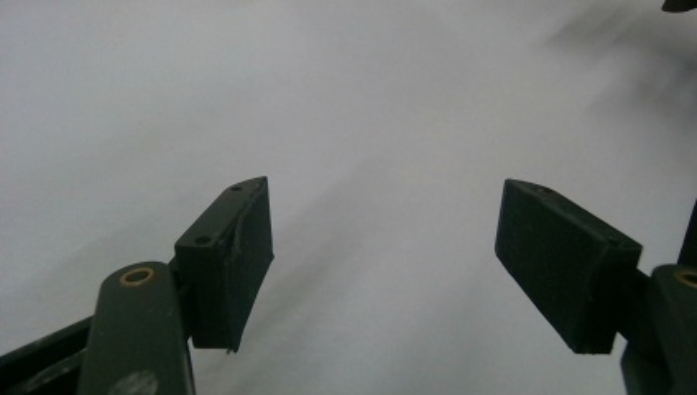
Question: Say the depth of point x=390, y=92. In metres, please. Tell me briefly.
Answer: Relative to the camera, point x=390, y=92 sits at a depth of 0.21m.

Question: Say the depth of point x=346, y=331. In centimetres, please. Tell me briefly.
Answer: Point x=346, y=331 appears at a camera distance of 14cm.

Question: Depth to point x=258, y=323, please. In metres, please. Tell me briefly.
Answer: The range from the camera to point x=258, y=323 is 0.14m.

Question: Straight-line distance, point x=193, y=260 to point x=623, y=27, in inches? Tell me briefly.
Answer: The 3D distance between point x=193, y=260 and point x=623, y=27 comes to 16in.

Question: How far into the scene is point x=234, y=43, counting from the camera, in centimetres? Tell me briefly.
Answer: From where the picture was taken, point x=234, y=43 is about 20cm away.

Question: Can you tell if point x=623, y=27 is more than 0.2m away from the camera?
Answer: Yes

